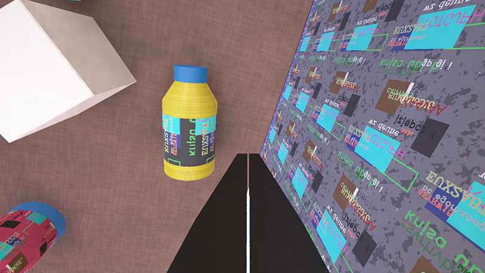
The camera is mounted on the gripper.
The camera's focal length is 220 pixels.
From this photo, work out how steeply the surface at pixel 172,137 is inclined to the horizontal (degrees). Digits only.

29

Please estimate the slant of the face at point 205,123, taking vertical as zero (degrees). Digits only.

52

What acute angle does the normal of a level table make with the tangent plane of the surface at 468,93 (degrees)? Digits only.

0

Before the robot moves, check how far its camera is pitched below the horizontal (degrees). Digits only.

69

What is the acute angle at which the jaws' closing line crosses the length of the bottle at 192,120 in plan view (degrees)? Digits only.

85

